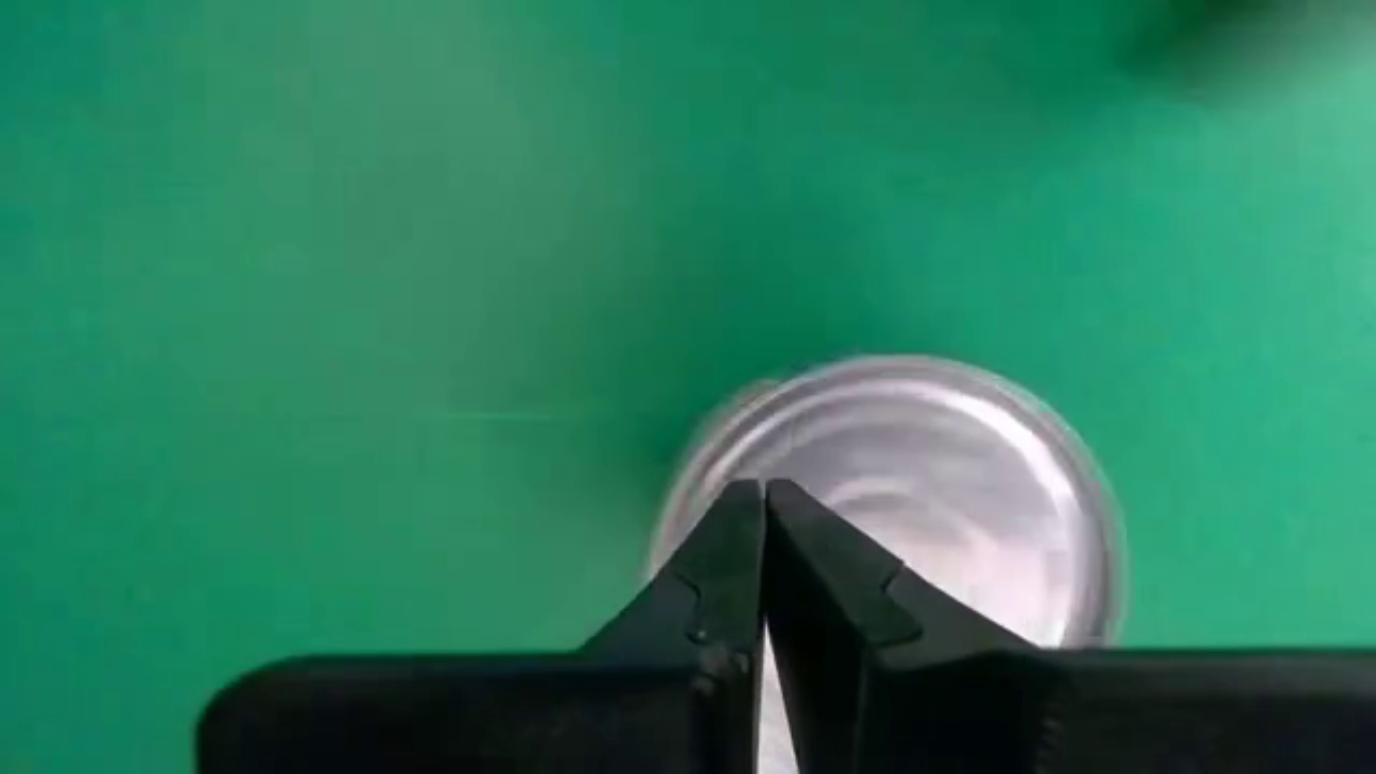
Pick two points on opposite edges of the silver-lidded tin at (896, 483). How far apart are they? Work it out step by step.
Physical size ≈ 9.7 cm
Edges: (696, 445), (1118, 527)
Size in pixels = sqrt((1118 - 696)^2 + (527 - 445)^2) = 430 px
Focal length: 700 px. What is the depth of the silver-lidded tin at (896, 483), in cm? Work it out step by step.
Distance = focal length * physical size / size in pixels = 700 * 9.7 / 430 = 15.8 cm
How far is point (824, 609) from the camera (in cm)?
6.9
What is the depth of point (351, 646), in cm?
15.4
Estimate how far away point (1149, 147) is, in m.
0.146
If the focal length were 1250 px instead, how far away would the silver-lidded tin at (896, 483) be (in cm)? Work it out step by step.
Distance = focal length * physical size / size in pixels = 1250 * 9.7 / 430 = 28.2 cm
